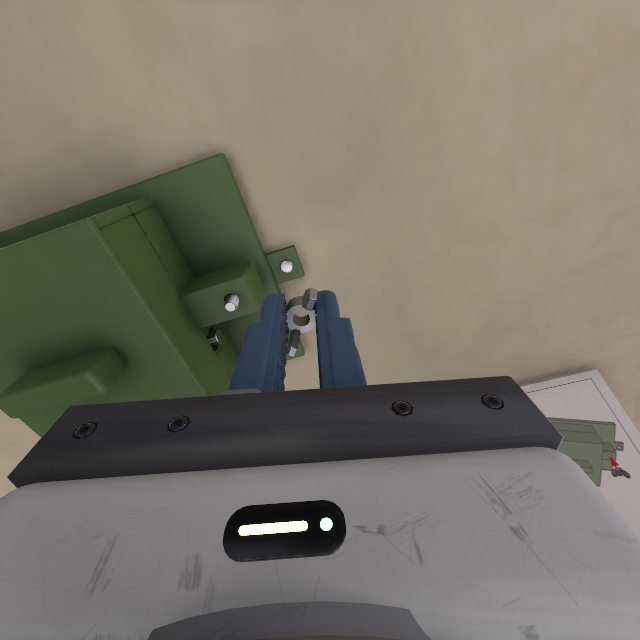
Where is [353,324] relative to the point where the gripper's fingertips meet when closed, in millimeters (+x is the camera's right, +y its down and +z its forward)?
(38, 10, 98)

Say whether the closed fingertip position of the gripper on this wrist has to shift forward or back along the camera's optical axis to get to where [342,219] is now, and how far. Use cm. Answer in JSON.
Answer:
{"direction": "forward", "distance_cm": 5.4}

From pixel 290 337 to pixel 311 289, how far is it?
30 millimetres

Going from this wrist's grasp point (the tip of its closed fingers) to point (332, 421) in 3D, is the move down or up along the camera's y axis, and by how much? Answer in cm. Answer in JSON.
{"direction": "down", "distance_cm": 2.8}

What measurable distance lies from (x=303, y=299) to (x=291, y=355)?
28 mm

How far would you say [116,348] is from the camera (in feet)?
0.582

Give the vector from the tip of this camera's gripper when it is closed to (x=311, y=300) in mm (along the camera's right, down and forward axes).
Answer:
(6, -3, -24)

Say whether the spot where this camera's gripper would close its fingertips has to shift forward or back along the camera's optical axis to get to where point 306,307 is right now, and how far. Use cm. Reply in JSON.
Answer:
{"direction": "back", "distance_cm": 2.2}

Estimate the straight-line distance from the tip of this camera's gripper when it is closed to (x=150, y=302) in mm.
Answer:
83

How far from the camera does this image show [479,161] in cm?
20.3

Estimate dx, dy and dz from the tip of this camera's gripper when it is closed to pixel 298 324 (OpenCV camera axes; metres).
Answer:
(-0.001, 0.008, -0.004)

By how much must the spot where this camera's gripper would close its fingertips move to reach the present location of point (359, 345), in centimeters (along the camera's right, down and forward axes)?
(4.4, 2.8, 10.9)

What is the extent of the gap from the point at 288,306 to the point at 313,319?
0.014m

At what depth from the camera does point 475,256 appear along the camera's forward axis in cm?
23.6

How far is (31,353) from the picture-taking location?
17.7 cm

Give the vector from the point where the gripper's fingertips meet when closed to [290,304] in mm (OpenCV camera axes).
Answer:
(-5, -2, -7)

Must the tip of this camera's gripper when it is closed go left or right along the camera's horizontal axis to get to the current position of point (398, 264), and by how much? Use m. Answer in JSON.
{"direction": "right", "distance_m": 0.069}

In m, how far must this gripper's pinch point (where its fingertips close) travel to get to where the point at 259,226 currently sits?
0.086

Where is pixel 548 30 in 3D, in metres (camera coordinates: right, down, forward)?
(0.126, -0.160, 0.172)

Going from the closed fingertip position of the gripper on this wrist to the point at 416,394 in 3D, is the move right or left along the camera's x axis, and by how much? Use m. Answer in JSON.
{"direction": "right", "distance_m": 0.033}
